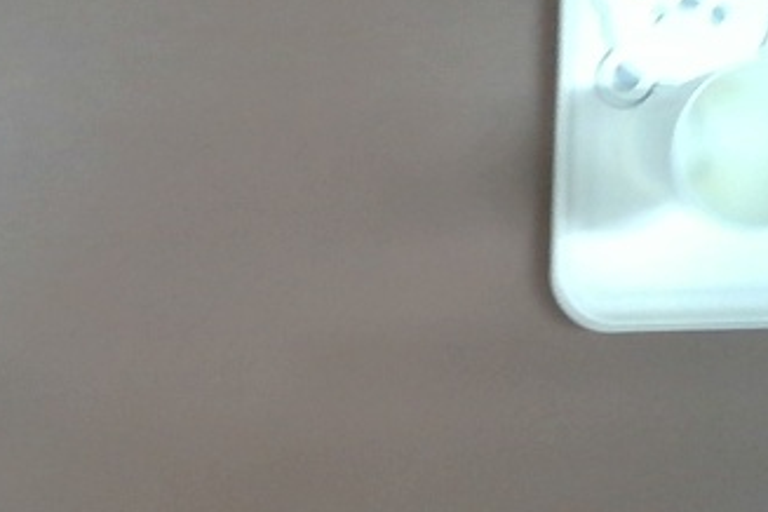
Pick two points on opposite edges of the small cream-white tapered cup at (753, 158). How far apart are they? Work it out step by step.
True span ≈ 8.6 cm
Edge pixels: (753, 59), (753, 226)
Apparent span = 226 - 59 = 167 px
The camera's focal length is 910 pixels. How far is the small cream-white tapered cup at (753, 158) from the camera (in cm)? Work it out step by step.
Depth = focal length × true span / apparent span = 910 × 8.6 / 167 = 46.9 cm
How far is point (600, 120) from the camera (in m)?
0.47
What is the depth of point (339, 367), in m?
0.50
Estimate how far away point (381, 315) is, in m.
0.49
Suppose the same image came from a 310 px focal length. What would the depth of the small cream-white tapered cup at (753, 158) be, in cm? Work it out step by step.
Depth = focal length × true span / apparent span = 310 × 8.6 / 167 = 16.0 cm
